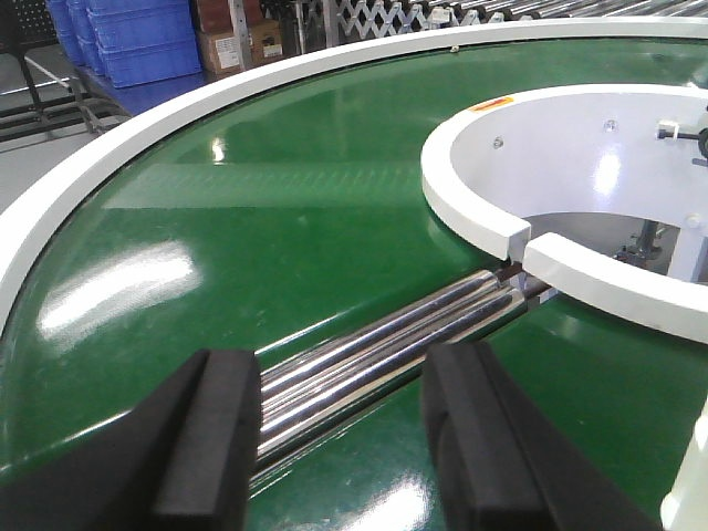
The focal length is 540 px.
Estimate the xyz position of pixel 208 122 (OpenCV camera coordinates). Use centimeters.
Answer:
(-27.1, -23.7, 107.8)

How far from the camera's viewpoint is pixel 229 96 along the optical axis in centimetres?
114.4

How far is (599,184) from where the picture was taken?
0.998 m

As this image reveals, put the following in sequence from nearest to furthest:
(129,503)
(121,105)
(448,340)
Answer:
(129,503)
(448,340)
(121,105)

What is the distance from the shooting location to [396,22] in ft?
7.753

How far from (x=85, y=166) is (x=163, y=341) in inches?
16.50

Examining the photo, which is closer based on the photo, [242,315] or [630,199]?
[242,315]

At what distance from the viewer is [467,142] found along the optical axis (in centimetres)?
85.3

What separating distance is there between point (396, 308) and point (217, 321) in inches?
7.24

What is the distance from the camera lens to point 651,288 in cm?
47.9

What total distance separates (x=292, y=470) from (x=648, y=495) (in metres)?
0.246

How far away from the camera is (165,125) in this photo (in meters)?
1.009

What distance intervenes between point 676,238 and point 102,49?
264.6 cm

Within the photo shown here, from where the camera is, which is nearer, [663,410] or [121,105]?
[663,410]

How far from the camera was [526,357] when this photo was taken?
1.579 ft

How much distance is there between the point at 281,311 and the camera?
56.3 centimetres

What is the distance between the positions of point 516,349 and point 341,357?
158 mm

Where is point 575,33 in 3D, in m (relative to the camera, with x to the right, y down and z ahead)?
(0.581, -0.528, 1.390)

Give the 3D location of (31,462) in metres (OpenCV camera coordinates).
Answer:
(-0.248, 0.175, 0.432)

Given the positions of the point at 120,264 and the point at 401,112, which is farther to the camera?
the point at 401,112

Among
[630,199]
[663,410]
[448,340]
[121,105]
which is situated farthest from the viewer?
[121,105]

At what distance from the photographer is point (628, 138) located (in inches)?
37.36

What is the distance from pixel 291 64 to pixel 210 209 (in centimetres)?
61.7
